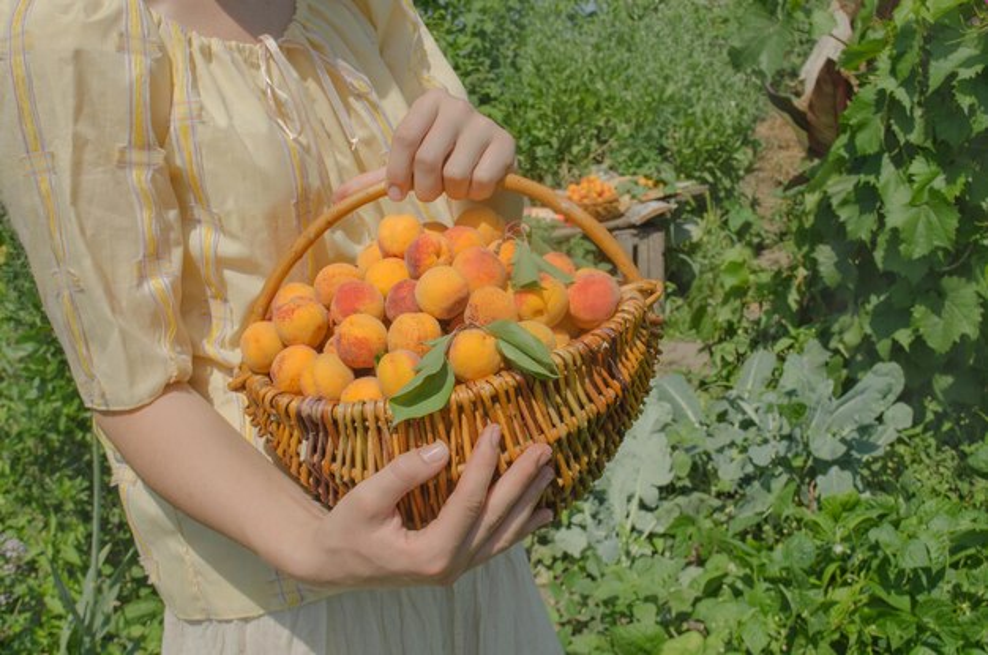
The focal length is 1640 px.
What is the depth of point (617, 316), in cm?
124.3
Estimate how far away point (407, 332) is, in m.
1.200
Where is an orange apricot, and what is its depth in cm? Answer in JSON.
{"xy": [592, 299], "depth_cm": 125.0}
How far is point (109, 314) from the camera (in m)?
1.151
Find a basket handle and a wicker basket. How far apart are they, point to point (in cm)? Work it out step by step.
Basket handle: at (381, 190), depth: about 122.1 cm
Wicker basket: at (480, 403), depth: about 115.2 cm
Gap in the image plane: about 17.2 cm
Depth gap = 122.1 - 115.2 = 6.9 cm
Distance = sqrt(gap in the image plane^2 + depth gap^2) = sqrt(17.2^2 + 6.9^2) = 18.5 cm
